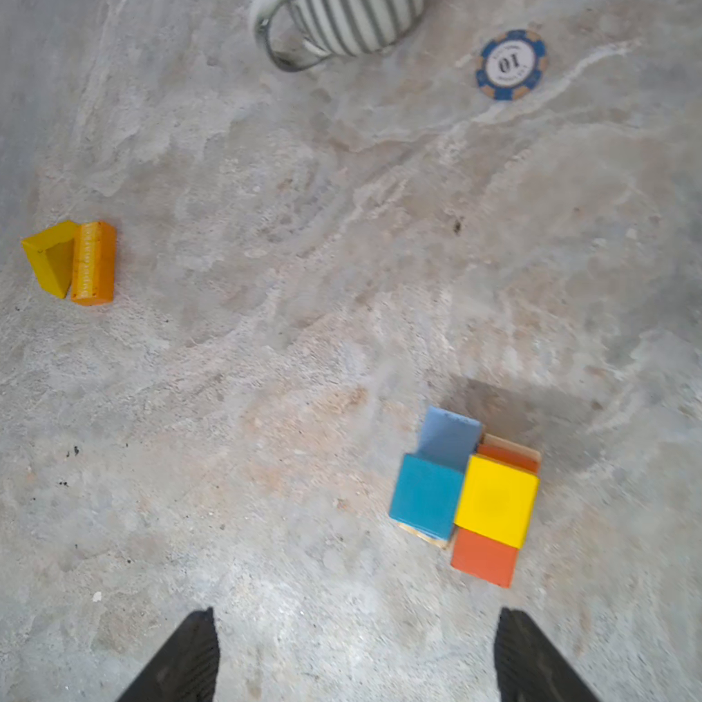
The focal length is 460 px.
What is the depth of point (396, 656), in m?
0.270
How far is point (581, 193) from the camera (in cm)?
26.3
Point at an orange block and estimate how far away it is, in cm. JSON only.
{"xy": [484, 557], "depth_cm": 23.2}
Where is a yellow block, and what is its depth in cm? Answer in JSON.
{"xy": [47, 247], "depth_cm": 36.3}
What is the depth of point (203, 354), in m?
0.335
